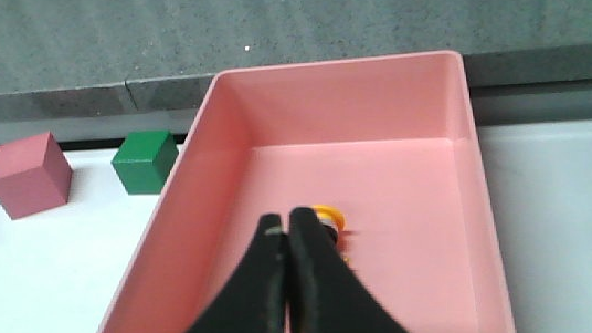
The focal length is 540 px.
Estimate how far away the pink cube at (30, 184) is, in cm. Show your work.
True span ≈ 8.2 cm
Opposite edges: (17, 139), (39, 211)
Span in the image = √((39 − 17)² + (211 − 139)²) = 75 px
Distance from the camera = focal length × true span / span in the image = 540 × 8.2 / 75 = 59.0 cm
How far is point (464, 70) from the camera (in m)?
0.516
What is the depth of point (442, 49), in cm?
52.3
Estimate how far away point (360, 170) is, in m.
0.540
